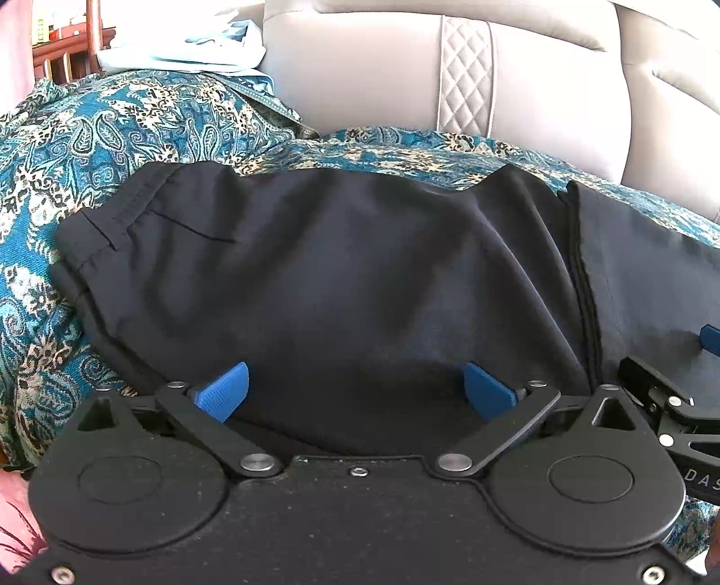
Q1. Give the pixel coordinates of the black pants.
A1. column 342, row 270

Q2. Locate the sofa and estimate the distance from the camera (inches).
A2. column 382, row 76, 17.8 inches

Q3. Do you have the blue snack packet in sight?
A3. nope

